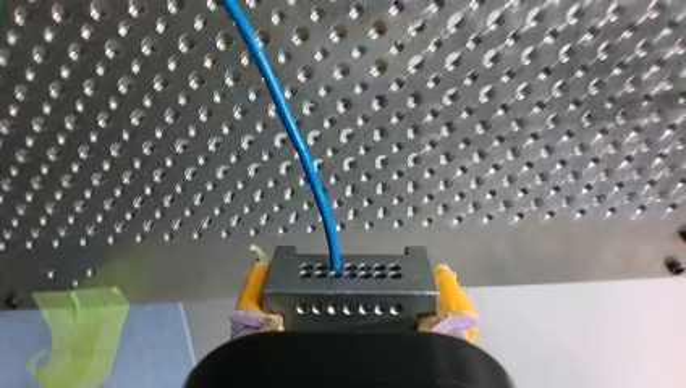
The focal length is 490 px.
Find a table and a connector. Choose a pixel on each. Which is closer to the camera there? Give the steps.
Table: at (525, 122), depth ≈ 28.6 cm
Connector: at (348, 280), depth ≈ 12.0 cm
Compare the depths: 12.0 < 28.6
Closer to the camera: connector
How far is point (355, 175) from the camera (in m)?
0.308
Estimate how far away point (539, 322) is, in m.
0.401
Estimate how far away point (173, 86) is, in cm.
27.2
